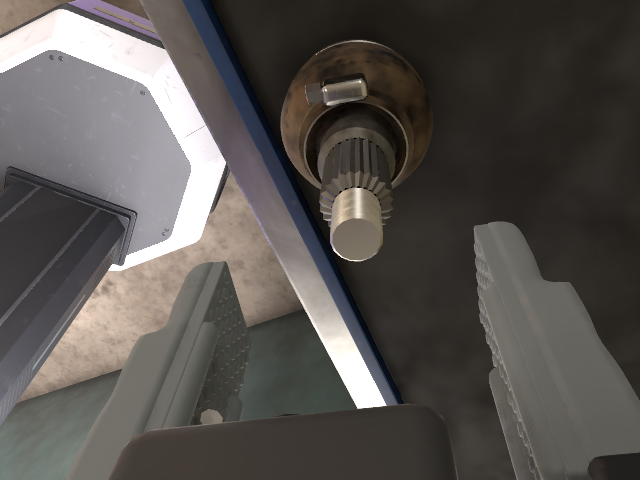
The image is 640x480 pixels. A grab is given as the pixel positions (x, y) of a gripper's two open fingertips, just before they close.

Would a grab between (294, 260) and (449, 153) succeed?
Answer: Yes

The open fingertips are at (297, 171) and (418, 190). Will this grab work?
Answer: Yes

